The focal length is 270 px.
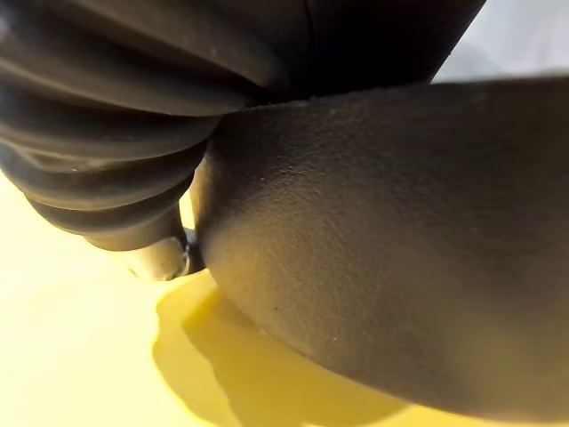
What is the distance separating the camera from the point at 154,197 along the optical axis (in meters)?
0.07

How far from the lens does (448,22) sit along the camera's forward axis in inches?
2.50

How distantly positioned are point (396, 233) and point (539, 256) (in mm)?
18

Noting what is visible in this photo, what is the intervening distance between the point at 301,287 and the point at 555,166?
0.150 feet

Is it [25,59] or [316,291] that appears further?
[316,291]

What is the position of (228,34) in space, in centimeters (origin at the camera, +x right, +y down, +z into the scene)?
(-0.8, -3.2, 4.5)

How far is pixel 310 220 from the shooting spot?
0.177ft

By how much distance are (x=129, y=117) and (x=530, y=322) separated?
72mm

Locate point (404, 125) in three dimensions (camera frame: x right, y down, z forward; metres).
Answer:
(0.019, -0.014, 0.039)

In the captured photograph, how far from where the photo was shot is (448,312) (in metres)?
0.04

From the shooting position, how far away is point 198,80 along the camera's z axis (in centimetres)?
5.0

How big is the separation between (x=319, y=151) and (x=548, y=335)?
4.3 cm

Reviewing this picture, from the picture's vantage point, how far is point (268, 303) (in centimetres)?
6.9

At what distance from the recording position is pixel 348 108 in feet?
0.14

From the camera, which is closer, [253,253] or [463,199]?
[463,199]

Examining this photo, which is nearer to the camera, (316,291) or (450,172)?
(450,172)

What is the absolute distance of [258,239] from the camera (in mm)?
64

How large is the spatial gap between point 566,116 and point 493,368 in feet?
0.12

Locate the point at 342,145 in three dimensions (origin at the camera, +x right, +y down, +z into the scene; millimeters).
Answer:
(11, -13, 46)

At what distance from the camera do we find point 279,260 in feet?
0.20

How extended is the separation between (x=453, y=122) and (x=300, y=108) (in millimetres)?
24
